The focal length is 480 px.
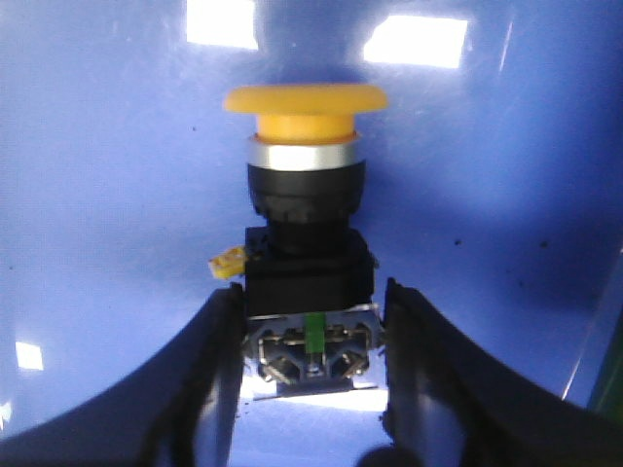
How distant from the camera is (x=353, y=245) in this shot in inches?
4.57

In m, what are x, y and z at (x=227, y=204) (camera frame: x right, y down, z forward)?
(-0.025, -0.003, 0.143)

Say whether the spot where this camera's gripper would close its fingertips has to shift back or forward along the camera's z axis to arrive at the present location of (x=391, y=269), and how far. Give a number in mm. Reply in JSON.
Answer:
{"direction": "forward", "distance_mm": 32}

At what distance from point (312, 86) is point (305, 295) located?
4.7cm

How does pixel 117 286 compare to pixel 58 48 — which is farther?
pixel 117 286

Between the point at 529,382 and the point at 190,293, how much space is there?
109 mm

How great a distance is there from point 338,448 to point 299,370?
7.6 cm

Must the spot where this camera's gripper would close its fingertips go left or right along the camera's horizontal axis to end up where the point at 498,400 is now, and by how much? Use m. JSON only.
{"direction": "right", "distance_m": 0.026}

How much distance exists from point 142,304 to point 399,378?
9.3 centimetres

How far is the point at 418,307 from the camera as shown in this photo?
3.95 inches

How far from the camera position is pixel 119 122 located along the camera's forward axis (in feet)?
0.45

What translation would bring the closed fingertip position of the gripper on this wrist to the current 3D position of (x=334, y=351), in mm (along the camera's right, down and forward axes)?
(6, 1, 2)

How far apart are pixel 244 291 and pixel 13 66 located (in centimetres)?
8.9

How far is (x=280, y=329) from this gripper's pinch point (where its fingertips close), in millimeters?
9

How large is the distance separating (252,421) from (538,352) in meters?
0.10

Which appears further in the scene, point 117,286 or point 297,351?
point 117,286

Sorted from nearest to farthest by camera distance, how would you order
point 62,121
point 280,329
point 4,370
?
point 280,329 < point 62,121 < point 4,370

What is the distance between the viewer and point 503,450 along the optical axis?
53 millimetres

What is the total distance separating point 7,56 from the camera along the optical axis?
13.0 centimetres

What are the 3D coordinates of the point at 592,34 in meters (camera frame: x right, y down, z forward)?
(0.069, -0.044, 0.119)

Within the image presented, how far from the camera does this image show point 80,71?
0.429 feet

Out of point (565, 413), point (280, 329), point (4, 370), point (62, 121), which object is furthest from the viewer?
point (4, 370)

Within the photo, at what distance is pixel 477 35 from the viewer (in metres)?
0.12

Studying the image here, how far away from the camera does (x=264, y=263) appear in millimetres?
112

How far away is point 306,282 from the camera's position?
0.363 ft

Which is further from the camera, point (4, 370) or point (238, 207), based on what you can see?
point (4, 370)

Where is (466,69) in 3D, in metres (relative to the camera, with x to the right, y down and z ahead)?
(0.040, -0.037, 0.125)
